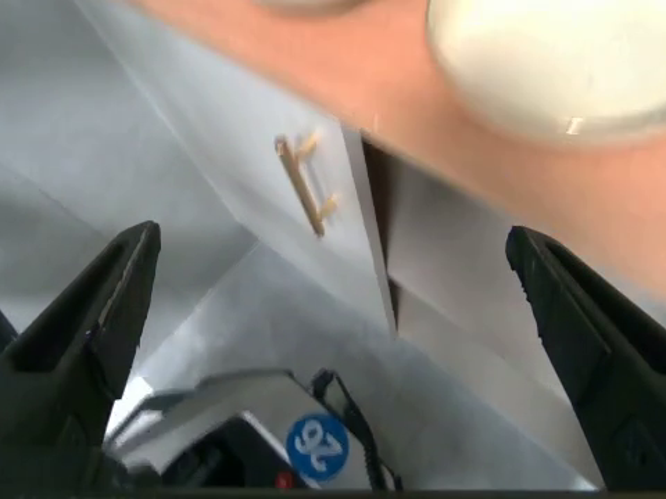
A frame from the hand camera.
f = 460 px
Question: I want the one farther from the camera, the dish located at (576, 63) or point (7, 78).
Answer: point (7, 78)

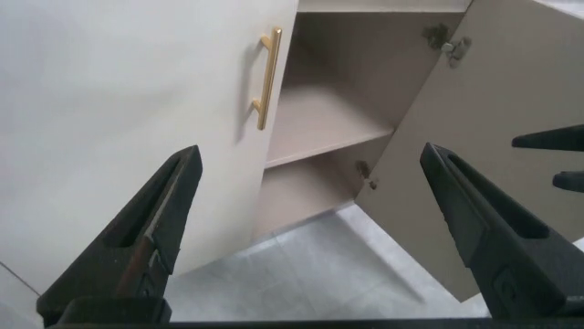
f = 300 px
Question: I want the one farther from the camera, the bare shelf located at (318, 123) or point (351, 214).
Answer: point (351, 214)

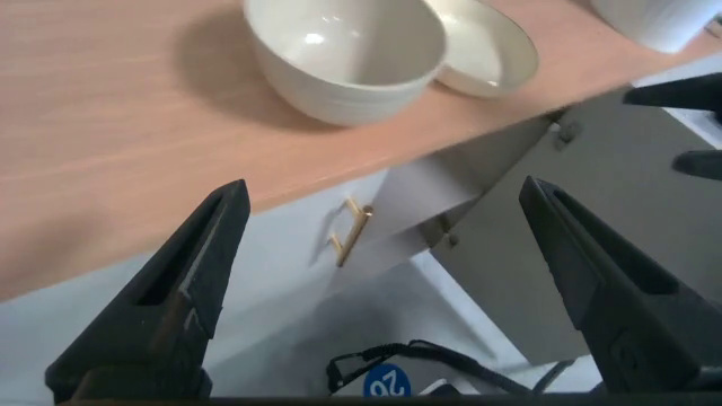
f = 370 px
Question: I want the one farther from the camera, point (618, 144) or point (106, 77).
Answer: point (618, 144)

